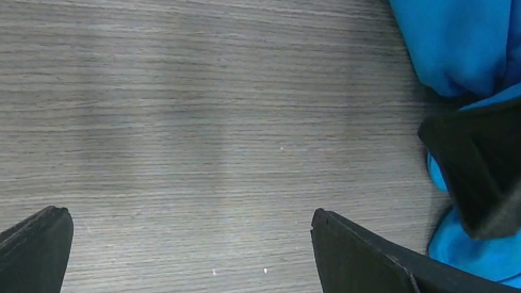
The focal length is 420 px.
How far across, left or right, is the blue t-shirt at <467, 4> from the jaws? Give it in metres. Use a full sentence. Taken left-right from the claw, the blue t-shirt at <467, 4> is located 0.156m right.
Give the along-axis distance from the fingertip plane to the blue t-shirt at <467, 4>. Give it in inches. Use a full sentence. In the pointing direction, the distance still to close between the jaws and the blue t-shirt at <467, 4> is 5.4in.
